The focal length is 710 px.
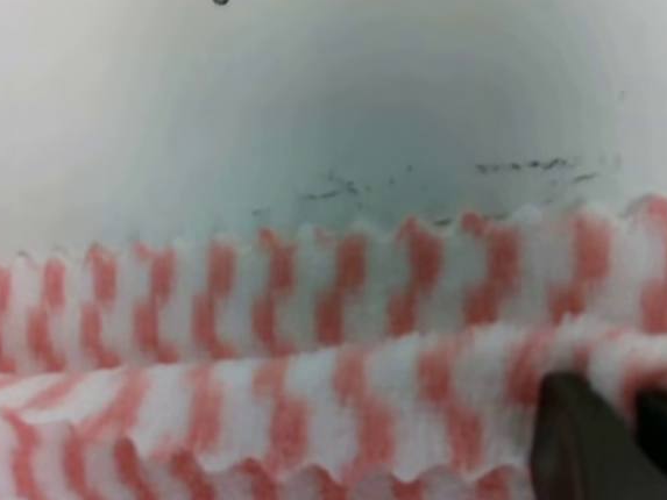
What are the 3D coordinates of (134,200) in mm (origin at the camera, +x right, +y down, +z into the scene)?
(-45, -11, 161)

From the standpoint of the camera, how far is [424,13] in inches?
5.72

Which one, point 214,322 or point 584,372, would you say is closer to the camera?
point 584,372

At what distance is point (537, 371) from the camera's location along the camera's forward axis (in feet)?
0.407

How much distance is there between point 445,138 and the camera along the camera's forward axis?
141 mm

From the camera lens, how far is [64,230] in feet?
0.545

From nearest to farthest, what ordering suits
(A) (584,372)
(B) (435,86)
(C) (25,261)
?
1. (A) (584,372)
2. (B) (435,86)
3. (C) (25,261)

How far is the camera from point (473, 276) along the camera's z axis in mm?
138

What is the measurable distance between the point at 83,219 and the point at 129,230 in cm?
1.3

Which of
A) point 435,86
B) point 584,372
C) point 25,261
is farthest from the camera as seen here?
point 25,261

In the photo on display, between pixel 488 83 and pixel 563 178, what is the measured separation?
0.078 ft

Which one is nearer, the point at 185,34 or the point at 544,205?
the point at 544,205

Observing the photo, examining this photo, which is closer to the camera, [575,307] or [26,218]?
[575,307]

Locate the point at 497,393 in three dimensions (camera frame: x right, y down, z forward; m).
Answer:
(0.029, 0.026, 0.127)

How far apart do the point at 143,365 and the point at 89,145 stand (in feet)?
0.175

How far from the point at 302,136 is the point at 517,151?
0.044 m

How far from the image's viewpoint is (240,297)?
6.05 inches

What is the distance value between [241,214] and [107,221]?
1.33 inches

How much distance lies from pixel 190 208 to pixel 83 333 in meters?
0.040

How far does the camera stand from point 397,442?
13.1 cm

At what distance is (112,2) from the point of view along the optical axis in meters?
0.170

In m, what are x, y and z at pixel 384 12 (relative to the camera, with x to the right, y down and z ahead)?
(0.010, -0.048, 0.148)

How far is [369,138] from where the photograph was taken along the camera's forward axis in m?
0.146
